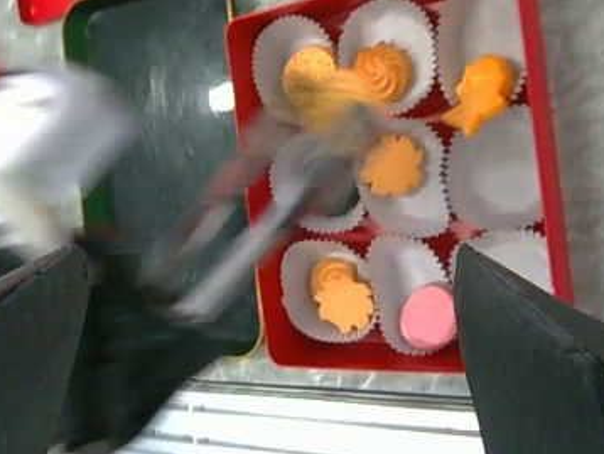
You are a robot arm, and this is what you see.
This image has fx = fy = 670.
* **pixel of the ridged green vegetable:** Not in frame
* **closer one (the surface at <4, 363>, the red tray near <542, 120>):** The surface at <4, 363>
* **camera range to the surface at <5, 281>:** 12cm
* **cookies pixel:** <393, 164>
